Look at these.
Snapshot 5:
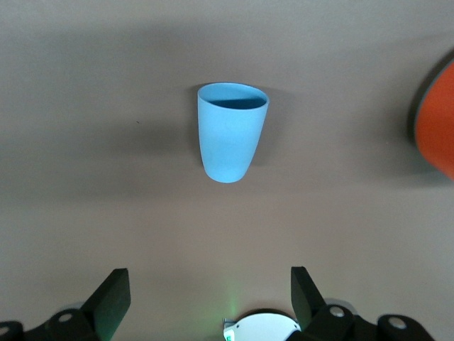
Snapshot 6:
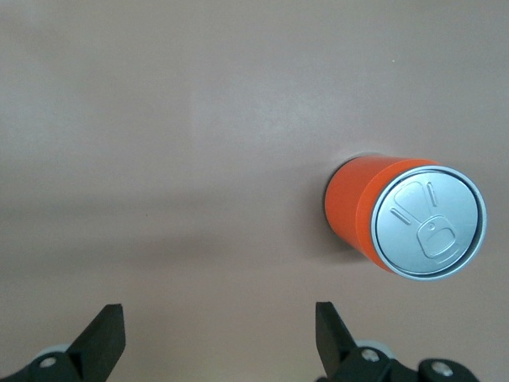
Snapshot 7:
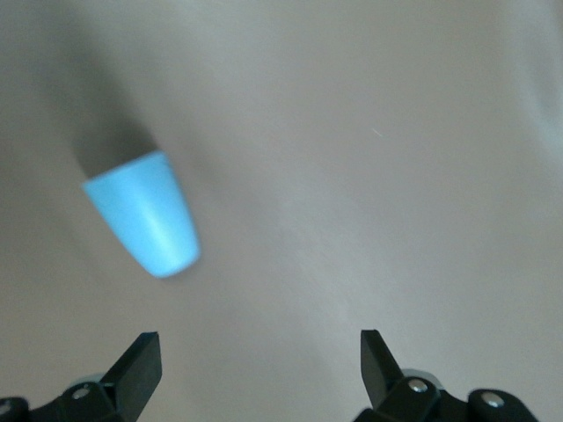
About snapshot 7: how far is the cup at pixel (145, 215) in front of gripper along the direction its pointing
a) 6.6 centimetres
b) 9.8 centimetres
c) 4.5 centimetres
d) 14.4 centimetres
d) 14.4 centimetres

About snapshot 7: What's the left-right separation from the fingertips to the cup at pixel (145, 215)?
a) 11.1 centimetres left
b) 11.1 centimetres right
a) 11.1 centimetres left

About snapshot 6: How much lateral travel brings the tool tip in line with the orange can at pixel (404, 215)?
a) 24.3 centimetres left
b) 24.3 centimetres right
b) 24.3 centimetres right

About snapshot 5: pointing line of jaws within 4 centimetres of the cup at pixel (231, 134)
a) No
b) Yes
a) No

